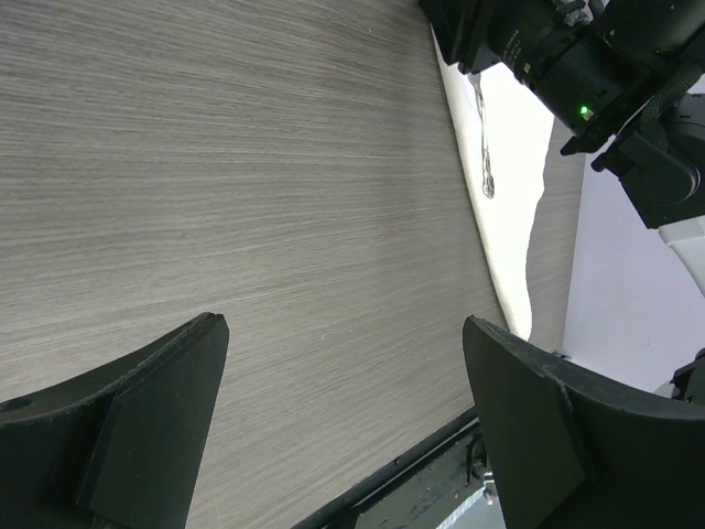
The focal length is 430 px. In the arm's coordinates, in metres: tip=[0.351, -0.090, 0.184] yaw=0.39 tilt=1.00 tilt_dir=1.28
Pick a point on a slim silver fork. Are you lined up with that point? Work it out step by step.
Slim silver fork: at (486, 165)
Where the gripper would land if it went straight down: (155, 263)
Gap right in the image: about 0.395 m
Gap up in the image: about 0.078 m
Image right, in the arm's axes = (cos(yaw), sin(yaw)) = (cos(0.39), sin(0.39)) = (0.925, 0.380)
Image up, in the arm's axes = (-sin(yaw), cos(yaw)) = (-0.380, 0.925)
Move = gap right * image right + gap up * image up = 0.395 * (0.925, 0.380) + 0.078 * (-0.380, 0.925) = (0.336, 0.222) m
Goal = tip + move = (0.351, -0.090) + (0.336, 0.222) = (0.687, 0.132) m
Distance to move = sqrt(0.336^2 + 0.222^2) = 0.403 m
Lined up (within 0.02 m)? 0.403 >= 0.02, so no
